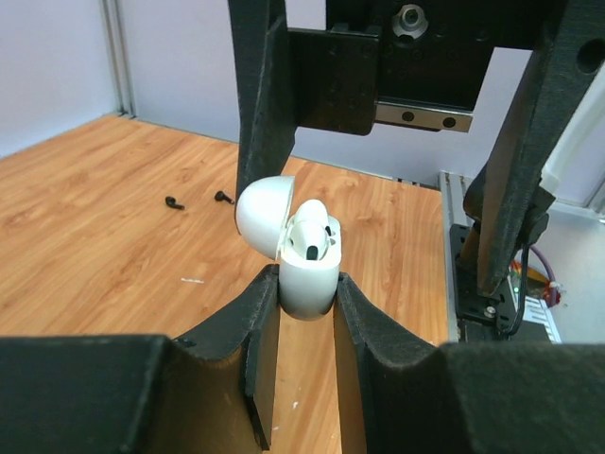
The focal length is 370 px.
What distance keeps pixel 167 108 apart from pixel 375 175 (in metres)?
0.500

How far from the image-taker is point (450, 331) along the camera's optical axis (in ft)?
1.351

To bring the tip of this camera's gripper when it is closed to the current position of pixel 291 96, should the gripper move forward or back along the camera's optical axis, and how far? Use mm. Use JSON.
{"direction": "forward", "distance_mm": 21}

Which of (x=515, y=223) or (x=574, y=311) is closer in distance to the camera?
(x=515, y=223)

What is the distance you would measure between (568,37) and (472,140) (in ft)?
2.171

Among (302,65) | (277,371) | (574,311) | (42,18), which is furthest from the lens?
(42,18)

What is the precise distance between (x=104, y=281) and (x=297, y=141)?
1.690ft

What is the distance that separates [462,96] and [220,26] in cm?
69.2

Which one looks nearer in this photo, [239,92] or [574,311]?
[239,92]

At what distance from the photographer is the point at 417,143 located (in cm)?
74.6

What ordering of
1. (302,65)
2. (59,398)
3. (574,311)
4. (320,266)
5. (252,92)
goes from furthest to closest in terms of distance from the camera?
(574,311) > (302,65) > (252,92) > (320,266) > (59,398)

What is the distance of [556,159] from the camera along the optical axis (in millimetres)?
396

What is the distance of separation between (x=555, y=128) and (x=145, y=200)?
536 mm

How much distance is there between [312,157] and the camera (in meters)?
0.821

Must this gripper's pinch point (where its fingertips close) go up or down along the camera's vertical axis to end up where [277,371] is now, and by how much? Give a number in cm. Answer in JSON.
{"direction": "down", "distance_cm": 11.4}

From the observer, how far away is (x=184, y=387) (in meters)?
0.044

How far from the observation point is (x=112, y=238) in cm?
46.6

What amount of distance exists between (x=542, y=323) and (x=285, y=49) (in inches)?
17.53

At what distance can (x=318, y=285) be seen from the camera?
116mm

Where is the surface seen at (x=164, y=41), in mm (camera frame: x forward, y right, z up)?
(763, -299, 395)

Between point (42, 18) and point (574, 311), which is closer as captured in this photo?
point (574, 311)

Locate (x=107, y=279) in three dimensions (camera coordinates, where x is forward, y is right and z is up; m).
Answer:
(0.410, -0.225, -0.055)

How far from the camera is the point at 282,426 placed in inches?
12.00

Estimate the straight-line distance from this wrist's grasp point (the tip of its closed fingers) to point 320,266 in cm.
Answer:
3.5

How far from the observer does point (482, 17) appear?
137 mm

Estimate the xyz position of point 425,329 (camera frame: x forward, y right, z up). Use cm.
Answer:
(40.9, 13.1, -11.0)

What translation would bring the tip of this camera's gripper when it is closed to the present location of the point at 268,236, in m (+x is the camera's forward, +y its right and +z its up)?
(-0.025, -0.013, 0.016)
